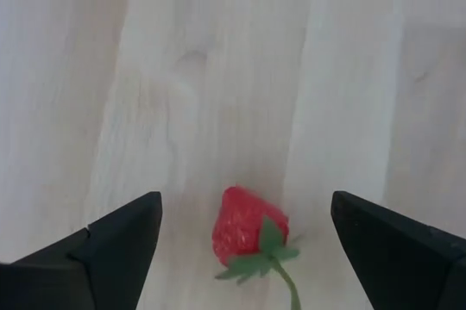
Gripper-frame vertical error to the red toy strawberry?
14 mm down
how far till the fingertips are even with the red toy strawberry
5 mm
